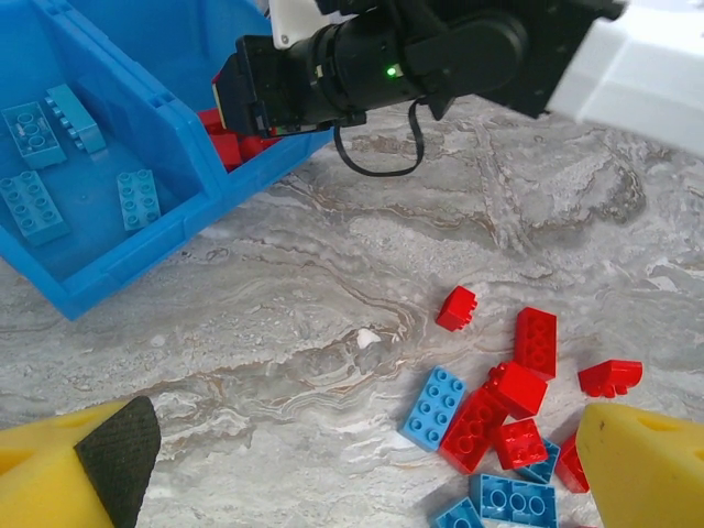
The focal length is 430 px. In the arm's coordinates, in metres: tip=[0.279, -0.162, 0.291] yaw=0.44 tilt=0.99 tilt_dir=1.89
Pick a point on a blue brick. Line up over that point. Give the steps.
Blue brick: at (436, 406)
Going straight down, the gripper lands at: (297, 493)
Gap right in the image: about 0.108 m
Gap up in the image: about 0.065 m
Image right, in the arm's axes = (cos(yaw), sin(yaw)) = (cos(0.44), sin(0.44)) = (0.905, 0.426)
Image up, in the arm's axes = (-sin(yaw), cos(yaw)) = (-0.426, 0.905)
Move = gap right * image right + gap up * image up = 0.108 * (0.905, 0.426) + 0.065 * (-0.426, 0.905) = (0.070, 0.105) m
New position = tip + move = (0.279, -0.162) + (0.070, 0.105) = (0.349, -0.057) m
Distance to move = sqrt(0.070^2 + 0.105^2) = 0.126 m
Lined up before moving (within 0.02 m)? 0.126 >= 0.02, so no
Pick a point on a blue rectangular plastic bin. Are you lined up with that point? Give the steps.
Blue rectangular plastic bin: at (106, 63)
Going straight down, the gripper lands at: (297, 493)
Gap right in the image: about -0.185 m
Gap up in the image: about 0.297 m
Image right, in the arm's axes = (cos(yaw), sin(yaw)) = (cos(0.44), sin(0.44)) = (0.905, 0.426)
Image up, in the arm's axes = (-sin(yaw), cos(yaw)) = (-0.426, 0.905)
Move = gap right * image right + gap up * image up = -0.185 * (0.905, 0.426) + 0.297 * (-0.426, 0.905) = (-0.294, 0.190) m
New position = tip + move = (0.279, -0.162) + (-0.294, 0.190) = (-0.015, 0.028) m
Distance to move = sqrt((-0.294)^2 + 0.190^2) = 0.350 m
Lined up (within 0.02 m)? 0.350 >= 0.02, so no
